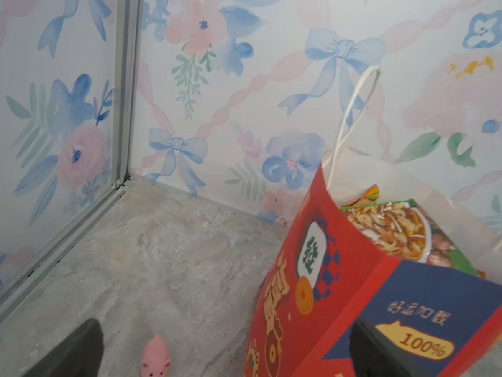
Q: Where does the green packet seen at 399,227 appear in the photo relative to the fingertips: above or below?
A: In the photo, the green packet seen at 399,227 is above the fingertips.
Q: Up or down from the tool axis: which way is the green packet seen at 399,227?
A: Shift down.
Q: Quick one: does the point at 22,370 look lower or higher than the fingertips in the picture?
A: In the picture, the point at 22,370 appears lower than the fingertips.
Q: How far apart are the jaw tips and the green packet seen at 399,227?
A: I'd put it at 25.5 centimeters.
